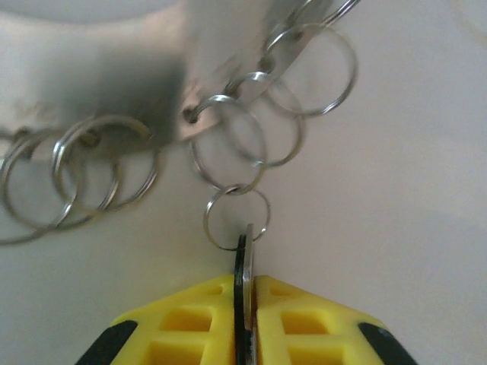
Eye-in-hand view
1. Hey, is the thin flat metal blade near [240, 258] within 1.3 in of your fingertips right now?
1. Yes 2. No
1. Yes
